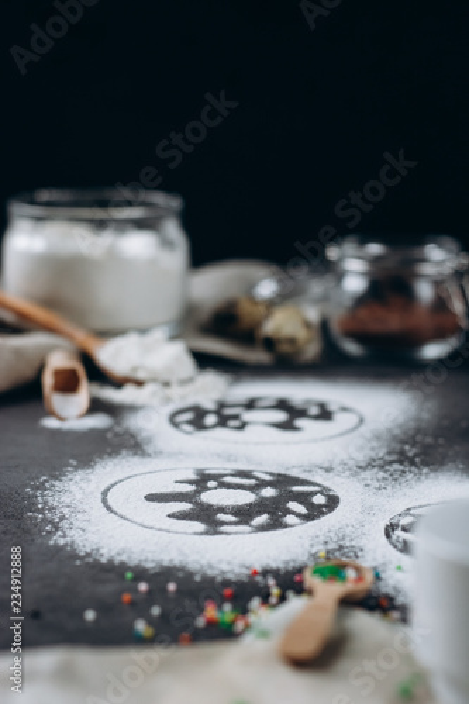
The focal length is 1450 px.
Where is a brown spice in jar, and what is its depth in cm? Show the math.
Pixel: (399, 323)
Edges: (337, 323), (461, 323)
Apparent span = 461 − 337 = 124 px
True span ≈ 7.5 cm
Distance = focal length × true span ÷ apparent span = 1450 × 7.5 ÷ 124 = 87.7 cm
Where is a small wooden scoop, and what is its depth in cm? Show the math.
Pixel: (323, 610)
Edges: (288, 659), (355, 563)
Apparent span = √((355 − 288)² + (659 − 563)²) = 117 px
True span ≈ 4.5 cm
Distance = focal length × true span ÷ apparent span = 1450 × 4.5 ÷ 117 = 55.8 cm
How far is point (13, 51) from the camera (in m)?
1.017
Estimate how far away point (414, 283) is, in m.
0.872
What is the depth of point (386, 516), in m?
0.656
